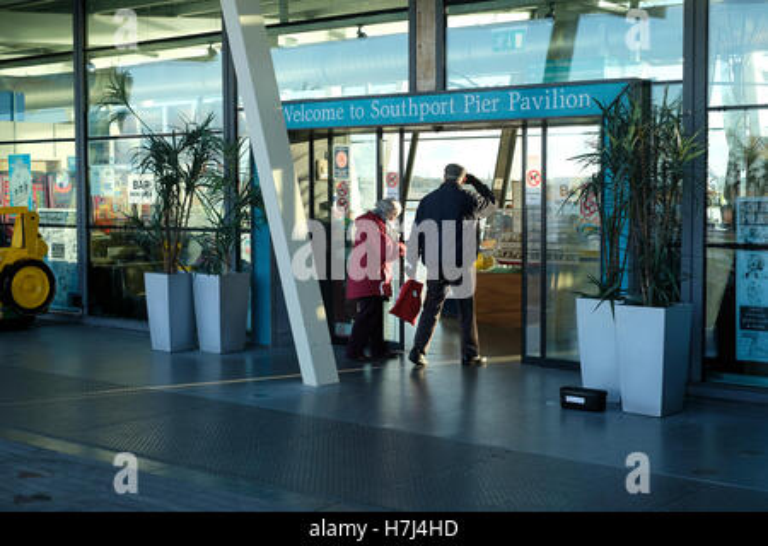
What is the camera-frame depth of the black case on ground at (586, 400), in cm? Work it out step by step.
Edge pixels: (559, 396), (607, 401)
Real span across the view ≈ 35.6 cm
Span in pixels = sqrt((607 - 559)^2 + (401 - 396)^2) = 48 px
Focal length ≈ 1030 px
Depth = focal length * real span / span in pixels = 1030 * 35.6 / 48 = 763.9 cm
